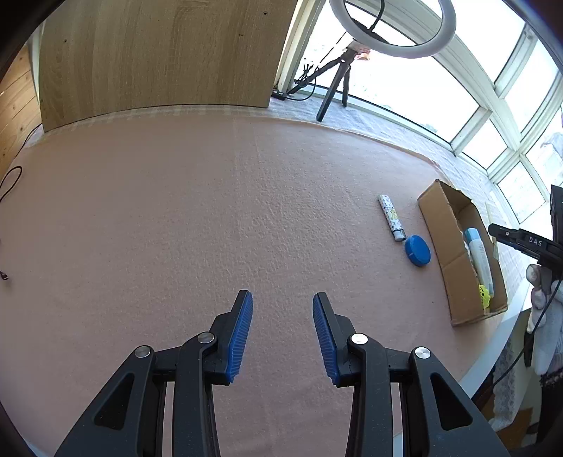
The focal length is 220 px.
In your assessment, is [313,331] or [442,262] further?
[442,262]

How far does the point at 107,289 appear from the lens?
153 millimetres

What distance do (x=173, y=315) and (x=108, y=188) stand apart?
185 mm

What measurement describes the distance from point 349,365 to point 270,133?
0.356 meters

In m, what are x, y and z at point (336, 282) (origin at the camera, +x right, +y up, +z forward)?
(0.058, -0.047, 0.228)

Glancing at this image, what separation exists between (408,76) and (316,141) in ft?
1.733

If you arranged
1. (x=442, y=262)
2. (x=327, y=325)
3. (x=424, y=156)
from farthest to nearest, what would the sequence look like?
(x=424, y=156) → (x=442, y=262) → (x=327, y=325)

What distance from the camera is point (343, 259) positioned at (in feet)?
0.807

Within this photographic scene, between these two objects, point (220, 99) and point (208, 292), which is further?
point (220, 99)

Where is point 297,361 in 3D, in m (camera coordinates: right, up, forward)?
(0.013, -0.112, 0.175)

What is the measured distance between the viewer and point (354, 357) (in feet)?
0.230

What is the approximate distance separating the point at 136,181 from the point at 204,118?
0.577 ft

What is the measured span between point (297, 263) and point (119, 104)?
45.0 centimetres

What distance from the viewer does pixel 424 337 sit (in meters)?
0.220

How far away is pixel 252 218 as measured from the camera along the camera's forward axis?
24.0 cm

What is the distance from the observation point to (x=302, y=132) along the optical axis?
0.364 m

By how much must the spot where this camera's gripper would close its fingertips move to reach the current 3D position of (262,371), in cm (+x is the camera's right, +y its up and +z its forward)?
(-1.7, -8.0, 3.2)

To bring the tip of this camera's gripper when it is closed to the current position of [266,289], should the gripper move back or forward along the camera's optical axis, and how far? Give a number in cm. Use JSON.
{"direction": "forward", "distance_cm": 7.3}

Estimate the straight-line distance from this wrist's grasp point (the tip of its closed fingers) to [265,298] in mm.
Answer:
73

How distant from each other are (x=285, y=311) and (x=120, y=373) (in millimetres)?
162

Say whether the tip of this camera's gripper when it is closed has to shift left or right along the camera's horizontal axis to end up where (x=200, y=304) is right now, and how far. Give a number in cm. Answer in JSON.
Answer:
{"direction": "left", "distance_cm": 7.4}

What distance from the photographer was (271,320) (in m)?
0.189

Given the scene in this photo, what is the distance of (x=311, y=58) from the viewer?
384 millimetres

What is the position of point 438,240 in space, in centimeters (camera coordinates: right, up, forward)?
(26.7, -0.1, 30.2)

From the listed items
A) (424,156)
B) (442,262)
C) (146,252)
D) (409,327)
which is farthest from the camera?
(424,156)

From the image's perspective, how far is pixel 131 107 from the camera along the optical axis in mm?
289
